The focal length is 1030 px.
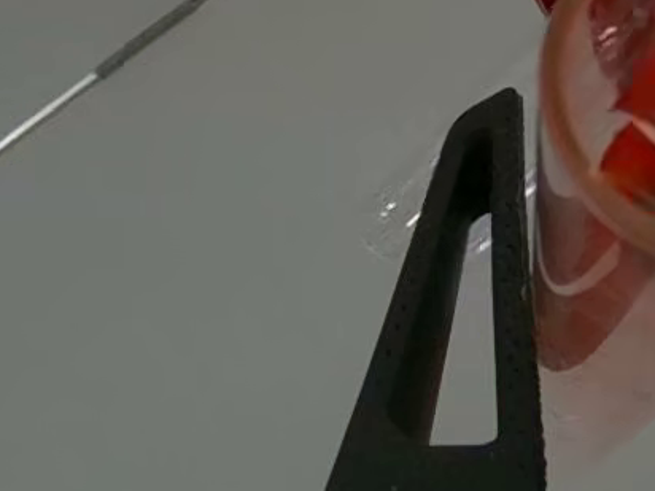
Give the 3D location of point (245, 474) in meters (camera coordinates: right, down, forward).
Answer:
(-0.032, 0.098, 0.464)

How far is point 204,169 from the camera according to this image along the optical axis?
42.1cm

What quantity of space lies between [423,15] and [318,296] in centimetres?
12.7

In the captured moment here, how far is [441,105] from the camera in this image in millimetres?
434

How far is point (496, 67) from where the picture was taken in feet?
1.430

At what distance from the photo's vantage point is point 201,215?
0.426 m

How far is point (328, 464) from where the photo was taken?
0.472m

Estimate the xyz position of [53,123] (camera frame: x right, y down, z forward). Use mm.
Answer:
(-99, -47, 404)

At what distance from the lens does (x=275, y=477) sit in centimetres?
46.8

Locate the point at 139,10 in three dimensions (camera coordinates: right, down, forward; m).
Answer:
(-0.068, -0.089, 0.398)

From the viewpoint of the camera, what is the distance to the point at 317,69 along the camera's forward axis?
419mm

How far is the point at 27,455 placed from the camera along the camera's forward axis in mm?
441

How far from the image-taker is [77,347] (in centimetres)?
43.2
